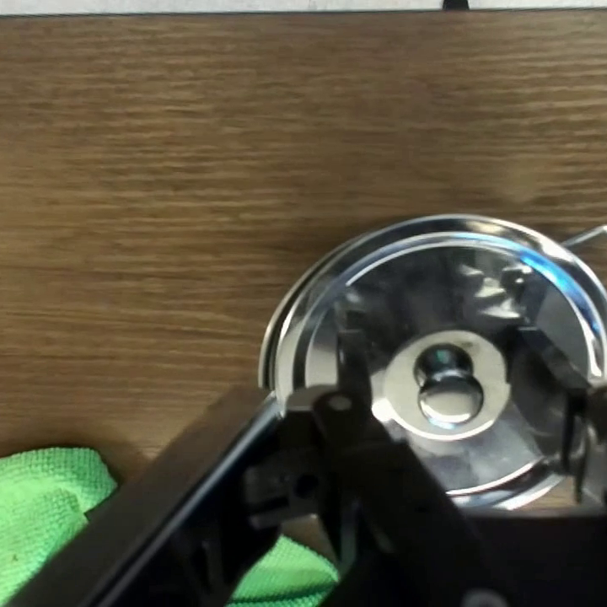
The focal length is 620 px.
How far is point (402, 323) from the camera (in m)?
0.169
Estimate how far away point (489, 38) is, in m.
0.174
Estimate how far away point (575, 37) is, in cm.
17.4
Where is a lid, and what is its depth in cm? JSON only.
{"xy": [421, 296], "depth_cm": 16.9}
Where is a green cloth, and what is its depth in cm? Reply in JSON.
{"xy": [28, 494], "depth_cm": 22.3}
